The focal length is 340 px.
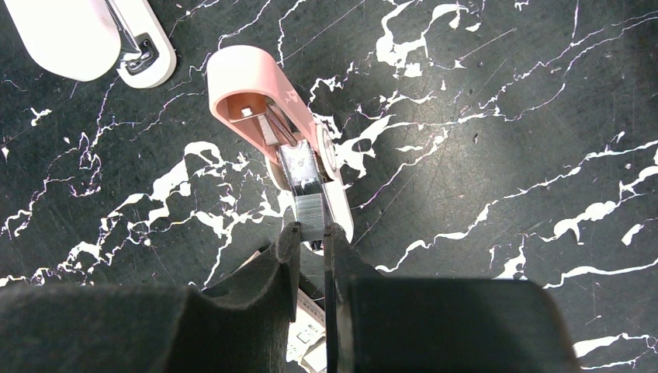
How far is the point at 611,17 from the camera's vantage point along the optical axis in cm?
13.8

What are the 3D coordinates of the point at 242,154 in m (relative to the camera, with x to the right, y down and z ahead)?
(-0.045, -0.019, 0.175)

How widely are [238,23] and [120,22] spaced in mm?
54

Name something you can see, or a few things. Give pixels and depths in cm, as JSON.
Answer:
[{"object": "open pink stapler", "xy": [264, 101], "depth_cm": 10.8}]

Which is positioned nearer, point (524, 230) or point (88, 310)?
point (88, 310)

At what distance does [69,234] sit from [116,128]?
0.08m

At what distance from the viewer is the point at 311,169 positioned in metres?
0.14

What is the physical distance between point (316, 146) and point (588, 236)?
0.456 feet

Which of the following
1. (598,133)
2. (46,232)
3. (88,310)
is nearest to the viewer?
(88,310)

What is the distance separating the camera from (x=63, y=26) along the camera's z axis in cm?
12.1

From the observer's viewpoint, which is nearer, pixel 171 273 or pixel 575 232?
pixel 575 232

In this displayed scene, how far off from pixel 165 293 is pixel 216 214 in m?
0.16

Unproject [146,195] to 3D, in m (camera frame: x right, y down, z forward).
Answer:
(-0.104, 0.003, 0.189)

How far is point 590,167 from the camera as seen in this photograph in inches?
6.03

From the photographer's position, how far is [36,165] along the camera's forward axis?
19.4 cm

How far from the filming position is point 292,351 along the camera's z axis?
0.582 ft

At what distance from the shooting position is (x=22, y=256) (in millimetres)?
213

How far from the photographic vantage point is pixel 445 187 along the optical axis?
0.17 m
